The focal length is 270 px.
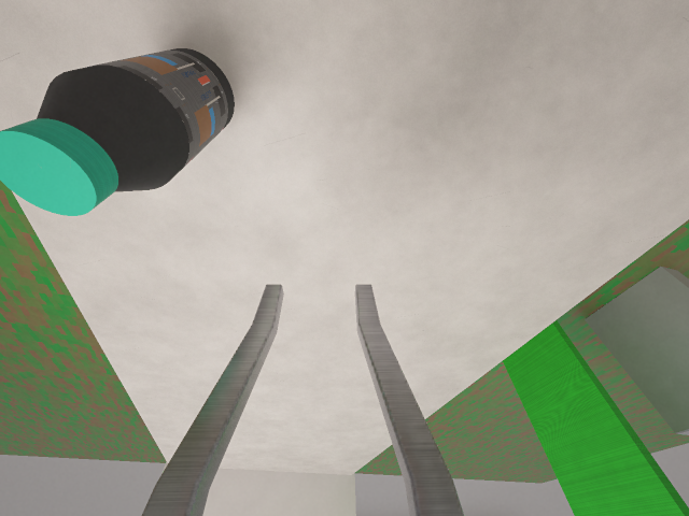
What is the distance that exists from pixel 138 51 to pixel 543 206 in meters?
0.331

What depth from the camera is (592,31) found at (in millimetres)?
168

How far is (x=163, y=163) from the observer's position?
0.122m

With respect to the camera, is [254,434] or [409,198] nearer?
[409,198]

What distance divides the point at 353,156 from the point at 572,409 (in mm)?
1193

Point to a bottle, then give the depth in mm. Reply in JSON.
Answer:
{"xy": [115, 129], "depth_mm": 103}

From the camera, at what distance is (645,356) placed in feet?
3.795

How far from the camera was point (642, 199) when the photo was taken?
246 millimetres

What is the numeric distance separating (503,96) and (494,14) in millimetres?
48

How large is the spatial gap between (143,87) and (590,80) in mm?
264

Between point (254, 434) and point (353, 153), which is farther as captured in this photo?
point (254, 434)

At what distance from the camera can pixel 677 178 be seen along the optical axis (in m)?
0.233

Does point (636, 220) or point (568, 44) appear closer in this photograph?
point (568, 44)

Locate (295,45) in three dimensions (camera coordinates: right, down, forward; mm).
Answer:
(-31, -133, 171)

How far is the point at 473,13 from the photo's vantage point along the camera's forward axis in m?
0.162

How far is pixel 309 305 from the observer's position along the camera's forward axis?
1.122ft

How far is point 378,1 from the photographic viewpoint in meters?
0.158

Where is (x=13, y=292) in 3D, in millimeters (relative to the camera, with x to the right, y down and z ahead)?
(-1503, 159, 1248)
